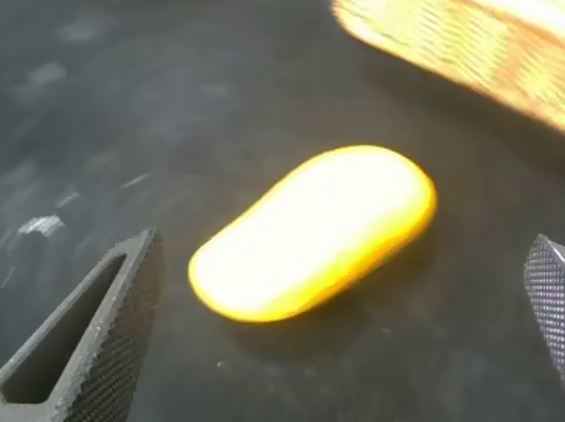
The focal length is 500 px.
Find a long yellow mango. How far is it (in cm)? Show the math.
Location: (314, 231)
Endpoints: (216, 311), (410, 160)
Apparent size = √((410 - 216)² + (311 - 160)²) = 246 px
Actual size ≈ 11.7 cm
Depth = focal length × actual size / apparent size = 500 × 11.7 / 246 = 23.8 cm
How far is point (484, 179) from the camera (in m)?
0.26
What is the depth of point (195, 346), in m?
0.27
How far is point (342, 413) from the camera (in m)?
0.25
